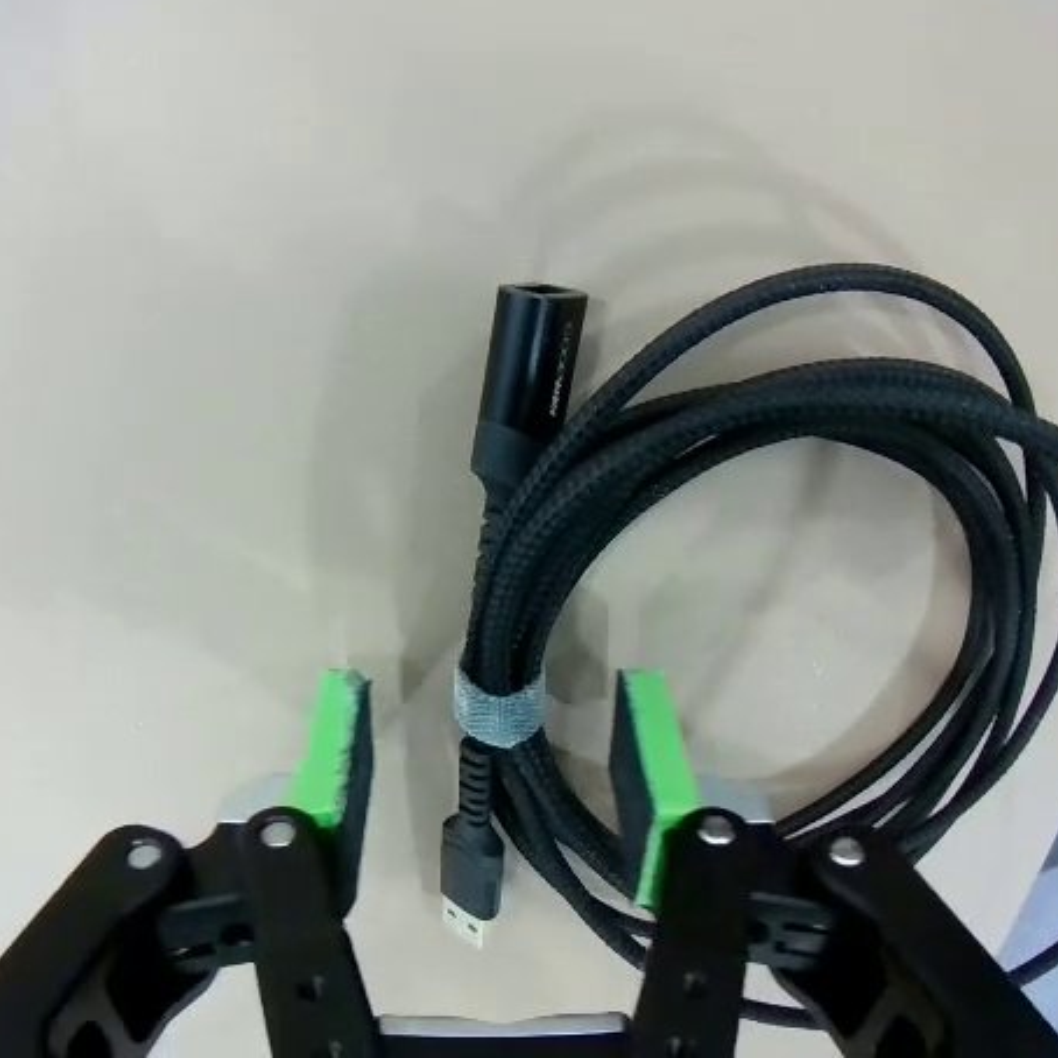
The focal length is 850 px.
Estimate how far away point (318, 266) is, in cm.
13.1
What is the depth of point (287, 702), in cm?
15.7
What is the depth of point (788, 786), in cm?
16.8
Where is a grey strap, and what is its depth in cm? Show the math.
Position in the image: (497, 721)
Endpoints: (452, 707), (543, 710)
Size in the image = sqrt((543 - 452)^2 + (710 - 707)^2) = 91 px
Real size ≈ 1.5 cm
Depth = focal length * real size / size in the image = 850 * 1.5 / 91 = 14.0 cm
